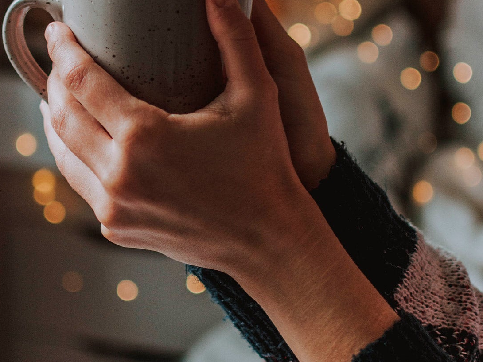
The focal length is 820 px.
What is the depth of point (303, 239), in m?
0.381
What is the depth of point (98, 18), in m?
0.380
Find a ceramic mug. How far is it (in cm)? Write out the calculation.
Pixel: (139, 17)
Opposite edges: (2, 25), (249, 8)
Apparent size = sqrt((249 - 2)**2 + (25 - 8)**2) = 248 px
True size ~ 11.5 cm
Distance = focal length * true size / apparent size = 820 * 11.5 / 248 = 38.0 cm
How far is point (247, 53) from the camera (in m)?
0.381
